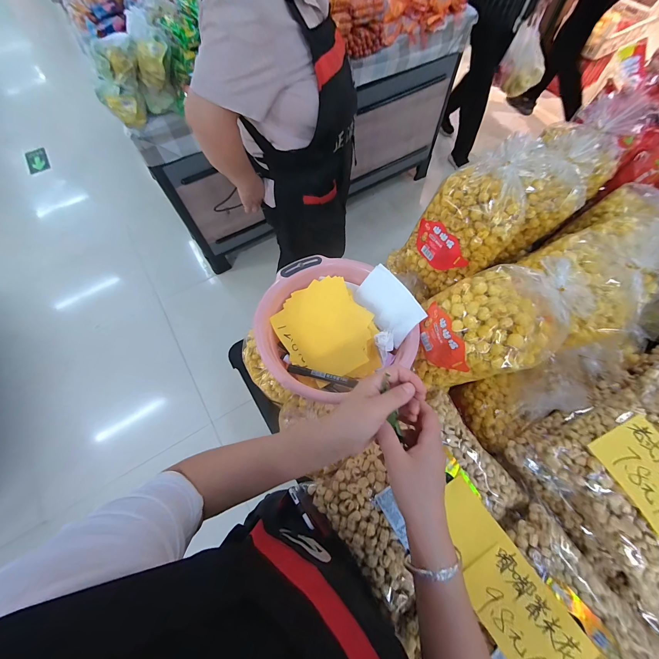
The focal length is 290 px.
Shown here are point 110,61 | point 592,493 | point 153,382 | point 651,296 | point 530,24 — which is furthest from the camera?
point 153,382

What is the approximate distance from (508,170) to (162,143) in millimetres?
1155

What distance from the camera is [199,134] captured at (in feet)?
2.049

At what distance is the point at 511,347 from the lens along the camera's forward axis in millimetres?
431

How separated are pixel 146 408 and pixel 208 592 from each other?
2.418 metres

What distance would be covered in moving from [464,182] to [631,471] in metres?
0.518

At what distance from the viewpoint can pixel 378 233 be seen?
208.8 cm

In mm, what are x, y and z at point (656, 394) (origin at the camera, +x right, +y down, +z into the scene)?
(538, 106, 477)

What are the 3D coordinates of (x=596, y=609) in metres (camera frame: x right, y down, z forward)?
(0.369, 0.388, 0.400)

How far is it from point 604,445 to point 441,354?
268 millimetres

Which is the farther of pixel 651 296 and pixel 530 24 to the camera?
pixel 530 24

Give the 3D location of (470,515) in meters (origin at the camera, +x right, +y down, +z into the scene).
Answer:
(0.222, 0.293, 0.456)

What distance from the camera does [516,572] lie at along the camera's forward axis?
1.368 feet

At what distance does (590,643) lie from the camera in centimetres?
37.3

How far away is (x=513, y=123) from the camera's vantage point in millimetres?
2027

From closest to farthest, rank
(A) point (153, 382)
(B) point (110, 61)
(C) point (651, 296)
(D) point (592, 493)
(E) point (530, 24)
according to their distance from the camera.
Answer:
(D) point (592, 493) → (C) point (651, 296) → (B) point (110, 61) → (E) point (530, 24) → (A) point (153, 382)

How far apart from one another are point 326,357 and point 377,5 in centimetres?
139.8

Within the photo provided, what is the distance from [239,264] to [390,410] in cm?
166.6

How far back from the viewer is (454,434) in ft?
1.664

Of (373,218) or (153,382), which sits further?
(153,382)

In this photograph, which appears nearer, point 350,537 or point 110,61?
point 350,537

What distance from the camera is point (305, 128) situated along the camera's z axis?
694 mm

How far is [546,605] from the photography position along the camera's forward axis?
0.394 m
